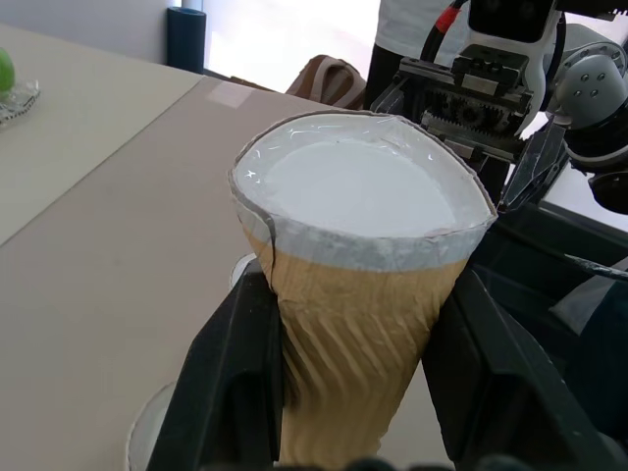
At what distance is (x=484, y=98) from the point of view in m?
0.220

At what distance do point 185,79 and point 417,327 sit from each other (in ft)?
2.111

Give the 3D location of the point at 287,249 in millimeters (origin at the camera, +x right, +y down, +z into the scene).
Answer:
(-4, 2, 63)

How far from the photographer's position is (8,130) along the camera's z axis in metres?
0.400

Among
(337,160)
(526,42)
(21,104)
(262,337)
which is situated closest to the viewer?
(262,337)

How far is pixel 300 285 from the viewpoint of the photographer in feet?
0.211

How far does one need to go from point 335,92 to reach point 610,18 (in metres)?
1.098

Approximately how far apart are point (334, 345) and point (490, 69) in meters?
0.209

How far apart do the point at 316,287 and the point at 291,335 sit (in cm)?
1.1

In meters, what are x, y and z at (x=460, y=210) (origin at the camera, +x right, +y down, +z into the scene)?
(0.027, -0.005, 0.072)

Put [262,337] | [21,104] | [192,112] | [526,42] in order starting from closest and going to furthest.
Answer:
[262,337]
[526,42]
[21,104]
[192,112]

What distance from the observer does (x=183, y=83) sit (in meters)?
0.599

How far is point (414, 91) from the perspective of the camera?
0.746 ft

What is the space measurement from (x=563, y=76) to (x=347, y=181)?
0.283 meters

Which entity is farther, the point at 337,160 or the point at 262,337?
the point at 337,160

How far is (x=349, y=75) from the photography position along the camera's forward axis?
1201 mm

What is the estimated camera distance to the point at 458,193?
0.078 meters

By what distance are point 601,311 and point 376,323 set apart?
970 mm

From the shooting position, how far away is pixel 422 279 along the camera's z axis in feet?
0.211

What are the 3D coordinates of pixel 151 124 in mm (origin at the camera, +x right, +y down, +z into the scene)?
(-202, -140, 477)

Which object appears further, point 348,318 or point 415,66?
point 415,66

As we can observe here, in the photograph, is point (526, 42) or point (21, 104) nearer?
point (526, 42)

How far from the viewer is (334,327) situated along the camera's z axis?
66 millimetres
